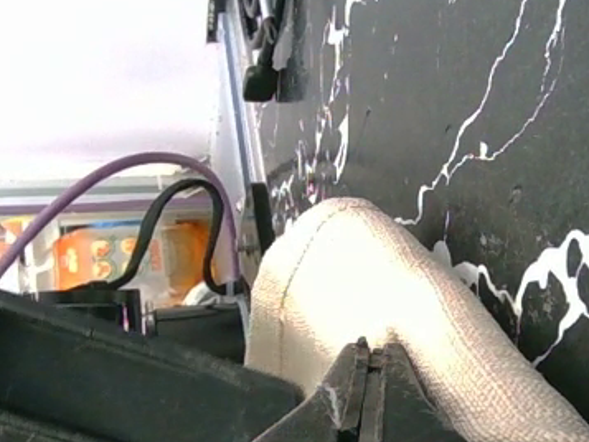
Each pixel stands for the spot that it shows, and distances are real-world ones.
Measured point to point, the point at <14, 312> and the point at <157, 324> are 230 mm apart.
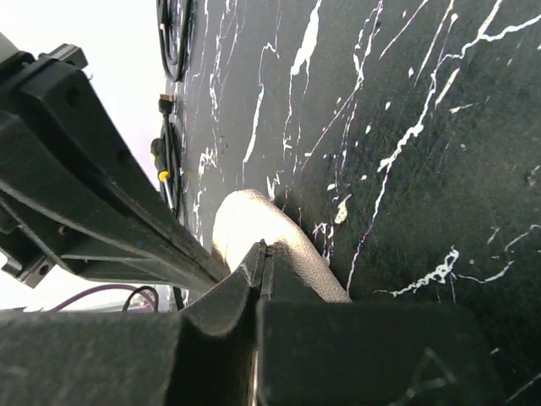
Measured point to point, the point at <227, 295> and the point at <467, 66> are 76 mm apart.
